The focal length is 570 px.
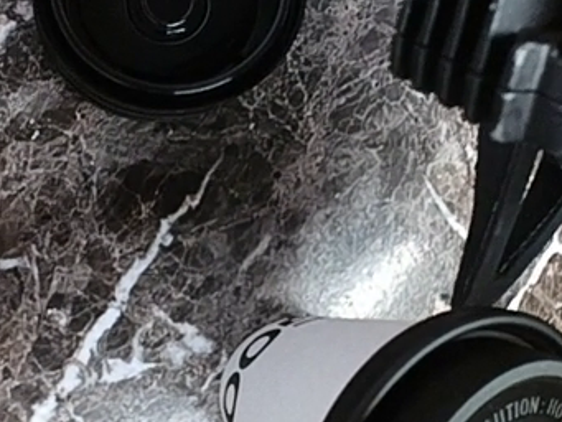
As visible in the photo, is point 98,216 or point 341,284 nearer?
point 98,216

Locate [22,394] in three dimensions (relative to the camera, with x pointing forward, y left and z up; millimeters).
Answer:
(183, 94, -67)

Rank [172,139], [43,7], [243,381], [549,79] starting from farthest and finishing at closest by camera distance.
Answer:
[172,139]
[243,381]
[43,7]
[549,79]

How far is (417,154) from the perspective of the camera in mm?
251

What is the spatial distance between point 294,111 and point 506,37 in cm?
16.7

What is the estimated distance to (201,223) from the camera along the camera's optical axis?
212mm

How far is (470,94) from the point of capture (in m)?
0.067

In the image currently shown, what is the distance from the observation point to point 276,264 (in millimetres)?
223

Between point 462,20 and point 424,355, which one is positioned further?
point 424,355

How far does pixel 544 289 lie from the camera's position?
280mm

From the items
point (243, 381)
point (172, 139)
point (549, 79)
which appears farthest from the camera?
point (172, 139)

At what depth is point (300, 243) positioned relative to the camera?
227 mm

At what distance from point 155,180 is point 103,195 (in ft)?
0.067

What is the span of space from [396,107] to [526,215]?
94 mm

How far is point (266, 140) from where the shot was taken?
0.223 m

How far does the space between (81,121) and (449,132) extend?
16.5cm

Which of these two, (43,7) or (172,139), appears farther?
(172,139)

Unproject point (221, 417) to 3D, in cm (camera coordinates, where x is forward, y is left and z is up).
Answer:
(21.1, 2.4, -8.1)

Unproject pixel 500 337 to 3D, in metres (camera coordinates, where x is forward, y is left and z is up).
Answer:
(0.122, -0.050, -0.030)

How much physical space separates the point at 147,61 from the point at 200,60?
0.018m

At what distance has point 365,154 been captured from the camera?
0.788 feet

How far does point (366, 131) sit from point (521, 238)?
9.2 centimetres

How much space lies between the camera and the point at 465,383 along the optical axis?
4.10 inches
